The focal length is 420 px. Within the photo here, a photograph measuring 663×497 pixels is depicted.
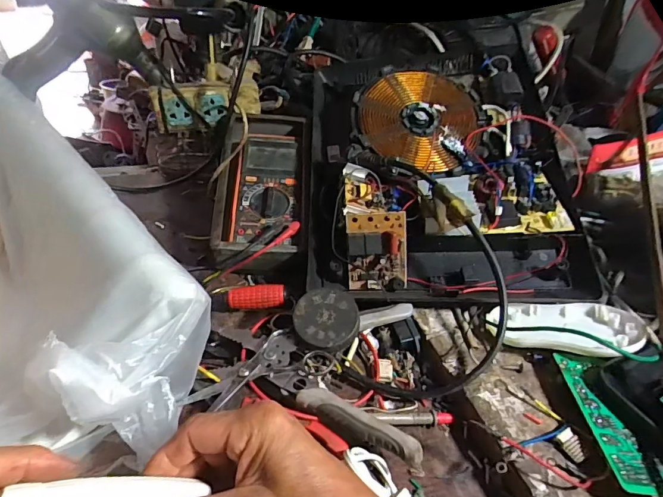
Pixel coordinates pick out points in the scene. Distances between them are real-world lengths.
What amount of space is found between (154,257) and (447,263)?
0.934ft

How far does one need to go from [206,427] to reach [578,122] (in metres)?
0.75

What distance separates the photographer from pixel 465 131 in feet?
1.65

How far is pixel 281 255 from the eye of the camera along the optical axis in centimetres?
44.8

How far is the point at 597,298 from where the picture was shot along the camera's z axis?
39.4cm

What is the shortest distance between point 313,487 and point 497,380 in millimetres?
202

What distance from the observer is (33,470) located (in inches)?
8.15

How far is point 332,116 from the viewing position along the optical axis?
1.966 ft

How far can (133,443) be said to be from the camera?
0.28 metres

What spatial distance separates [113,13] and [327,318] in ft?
1.41

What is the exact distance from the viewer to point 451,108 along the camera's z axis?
1.693ft

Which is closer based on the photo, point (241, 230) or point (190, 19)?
point (241, 230)

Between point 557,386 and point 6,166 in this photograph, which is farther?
point 6,166

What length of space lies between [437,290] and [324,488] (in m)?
0.24

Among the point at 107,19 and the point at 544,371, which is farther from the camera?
the point at 107,19

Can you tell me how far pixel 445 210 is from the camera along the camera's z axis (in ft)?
1.29

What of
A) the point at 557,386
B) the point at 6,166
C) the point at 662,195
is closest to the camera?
the point at 557,386

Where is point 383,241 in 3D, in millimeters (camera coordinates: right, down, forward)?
(51, -7, 408)

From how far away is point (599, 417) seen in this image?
317mm

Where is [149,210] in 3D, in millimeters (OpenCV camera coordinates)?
(-242, -50, 559)

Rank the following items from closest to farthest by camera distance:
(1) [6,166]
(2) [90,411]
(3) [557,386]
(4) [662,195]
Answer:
(2) [90,411]
(3) [557,386]
(1) [6,166]
(4) [662,195]

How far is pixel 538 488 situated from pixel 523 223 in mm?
239

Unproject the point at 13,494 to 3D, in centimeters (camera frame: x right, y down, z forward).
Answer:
(-15.2, 11.8, 20.1)
